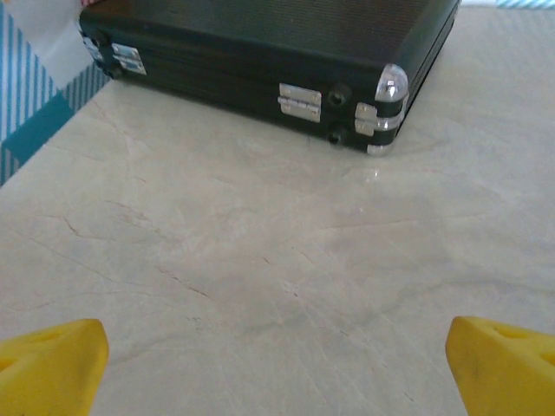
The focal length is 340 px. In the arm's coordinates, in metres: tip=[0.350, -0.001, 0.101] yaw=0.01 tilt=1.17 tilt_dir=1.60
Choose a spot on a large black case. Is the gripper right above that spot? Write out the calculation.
Large black case: pixel (260, 52)
Spot straight below the gripper: (284, 404)
Offset right in the picture ≈ -0.008 m
Offset up in the picture ≈ 0.199 m
Picture right, in the arm's axes = (cos(yaw), sin(yaw)) = (cos(0.01), sin(0.01)) = (1.000, 0.010)
Picture up, in the arm's axes = (-sin(yaw), cos(yaw)) = (-0.010, 1.000)
Move = offset right × picture right + offset up × picture up = -0.008 × (1.000, 0.010) + 0.199 × (-0.010, 1.000) = (-0.010, 0.199) m
Target = tip + move = (0.350, -0.001) + (-0.010, 0.199) = (0.340, 0.198) m
Length of the move = √((-0.010)² + 0.199²) = 0.199 m
Lined up (within 0.02 m)? 0.199 ≥ 0.02, so no
